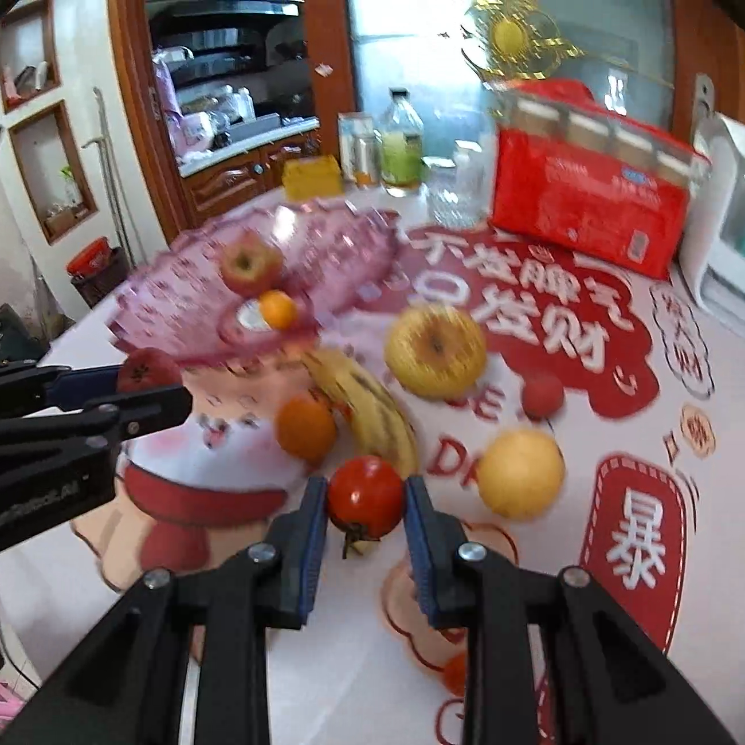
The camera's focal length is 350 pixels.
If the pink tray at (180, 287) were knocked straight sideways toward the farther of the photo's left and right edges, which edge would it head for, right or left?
Right.
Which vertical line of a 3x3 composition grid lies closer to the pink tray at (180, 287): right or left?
Left.
